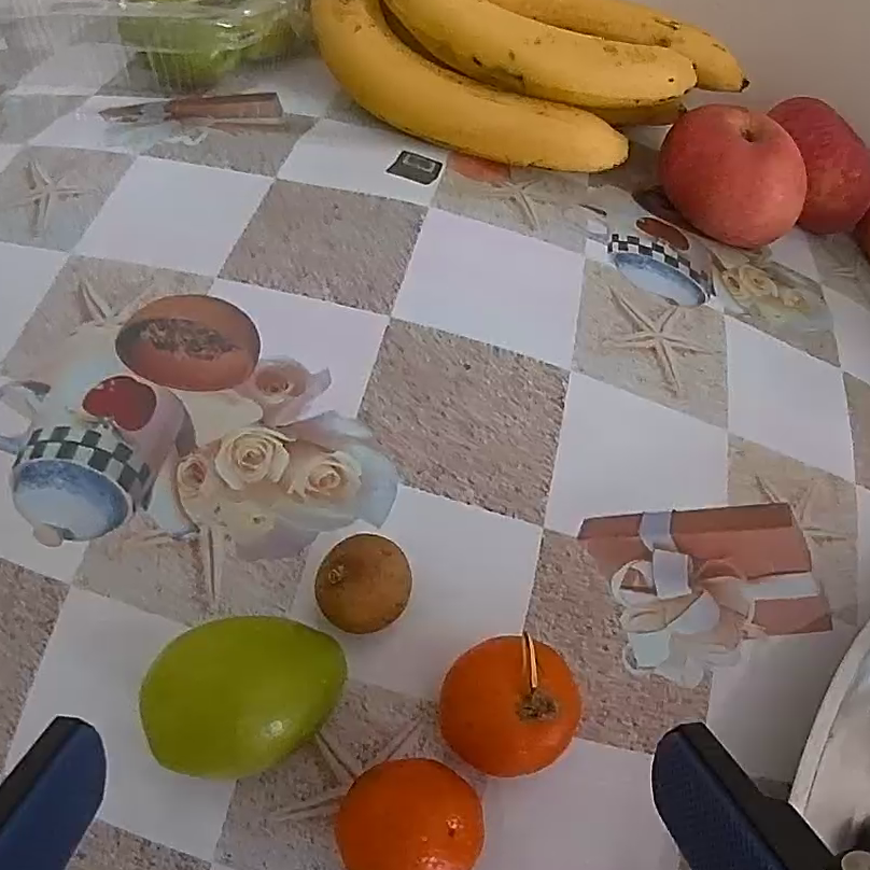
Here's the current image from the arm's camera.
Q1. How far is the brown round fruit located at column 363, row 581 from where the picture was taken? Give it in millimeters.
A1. 169 millimeters

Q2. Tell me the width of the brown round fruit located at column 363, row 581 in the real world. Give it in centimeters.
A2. 2.6 centimeters

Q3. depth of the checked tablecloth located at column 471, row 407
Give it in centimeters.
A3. 21.6 centimeters

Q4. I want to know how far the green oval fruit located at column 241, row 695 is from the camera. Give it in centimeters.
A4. 14.6 centimeters

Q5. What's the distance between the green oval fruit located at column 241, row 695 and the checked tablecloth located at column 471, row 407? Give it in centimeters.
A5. 12.2 centimeters

